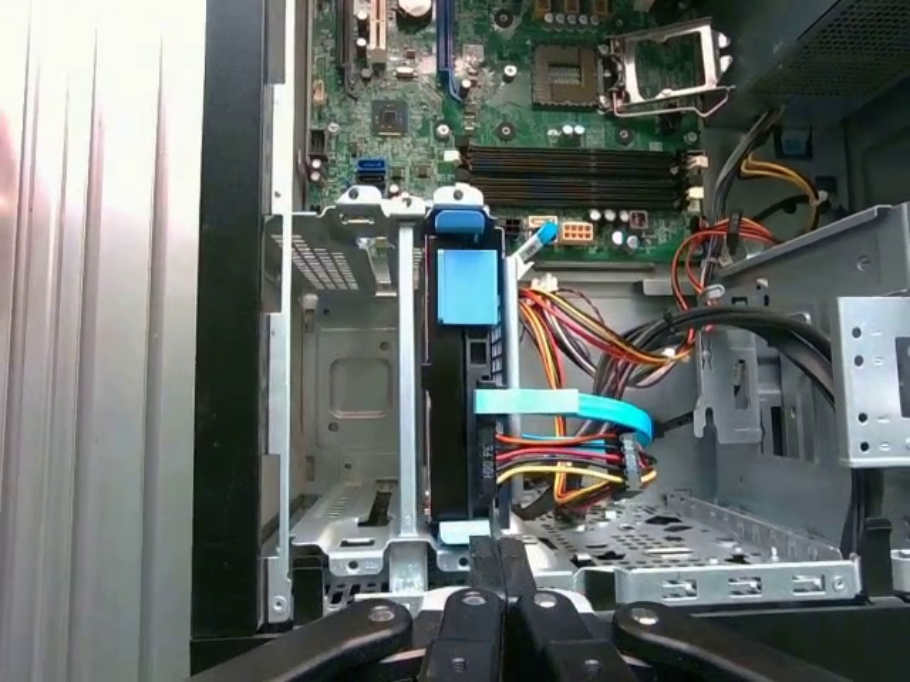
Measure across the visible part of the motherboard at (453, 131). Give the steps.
Actual size ≈ 24.4 cm
Edge pixels: (310, 131), (700, 131)
Apparent size = 700 − 310 = 390 px
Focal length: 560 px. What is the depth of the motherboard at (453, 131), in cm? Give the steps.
Depth = focal length × actual size / apparent size = 560 × 24.4 / 390 = 35.0 cm
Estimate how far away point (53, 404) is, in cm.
33.1
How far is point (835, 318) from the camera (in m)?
0.201
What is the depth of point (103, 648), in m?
0.323
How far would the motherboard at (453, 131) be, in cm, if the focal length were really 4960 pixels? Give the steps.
Depth = focal length × actual size / apparent size = 4960 × 24.4 / 390 = 310.3 cm
